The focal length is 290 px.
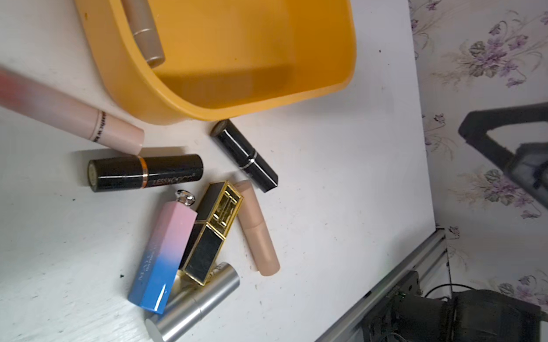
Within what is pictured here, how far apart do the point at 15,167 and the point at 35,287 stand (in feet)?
0.21

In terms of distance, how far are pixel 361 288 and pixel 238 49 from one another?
13.06 inches

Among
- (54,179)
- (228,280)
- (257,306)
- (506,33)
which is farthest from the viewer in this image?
(506,33)

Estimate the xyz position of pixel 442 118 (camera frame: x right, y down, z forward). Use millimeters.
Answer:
(344, -98, 731)

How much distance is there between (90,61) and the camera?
0.17 meters

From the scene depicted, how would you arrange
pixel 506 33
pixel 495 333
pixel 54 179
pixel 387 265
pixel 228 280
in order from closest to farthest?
pixel 54 179, pixel 228 280, pixel 495 333, pixel 387 265, pixel 506 33

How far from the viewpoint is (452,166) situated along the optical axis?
28.69 inches

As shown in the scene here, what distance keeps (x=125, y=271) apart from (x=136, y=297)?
0.02 m

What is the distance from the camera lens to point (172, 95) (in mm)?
145

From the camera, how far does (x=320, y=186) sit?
0.37m

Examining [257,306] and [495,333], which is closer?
[257,306]

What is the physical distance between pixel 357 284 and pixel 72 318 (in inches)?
14.20

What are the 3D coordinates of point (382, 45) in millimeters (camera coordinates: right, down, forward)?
(169, -191, 561)

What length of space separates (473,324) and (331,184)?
23.7 centimetres

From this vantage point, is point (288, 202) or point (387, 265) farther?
point (387, 265)

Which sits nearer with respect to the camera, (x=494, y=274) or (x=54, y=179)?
(x=54, y=179)

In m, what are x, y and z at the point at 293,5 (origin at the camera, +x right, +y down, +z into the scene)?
(0.016, -0.158, 0.332)

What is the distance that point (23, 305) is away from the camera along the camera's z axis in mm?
129

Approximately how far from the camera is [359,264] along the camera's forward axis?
42.9 cm

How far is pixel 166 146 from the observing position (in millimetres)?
212

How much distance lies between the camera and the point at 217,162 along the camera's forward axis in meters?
0.25

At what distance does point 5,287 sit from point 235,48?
0.796 ft

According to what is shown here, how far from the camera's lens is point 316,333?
0.34 meters
